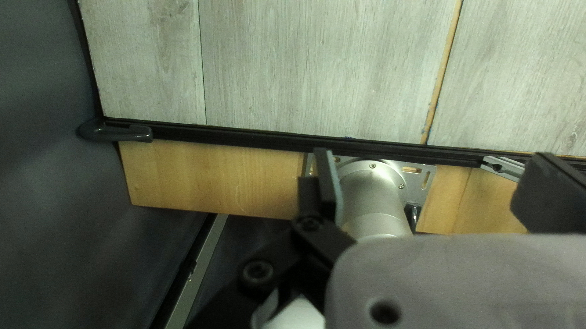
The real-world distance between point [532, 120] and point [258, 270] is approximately 0.47m.
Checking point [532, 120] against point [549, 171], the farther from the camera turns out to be point [532, 120].
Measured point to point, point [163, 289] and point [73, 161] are 0.31m apart.
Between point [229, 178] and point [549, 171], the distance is 0.44m.
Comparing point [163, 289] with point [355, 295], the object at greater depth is point [163, 289].
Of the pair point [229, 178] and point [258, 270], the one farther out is point [229, 178].
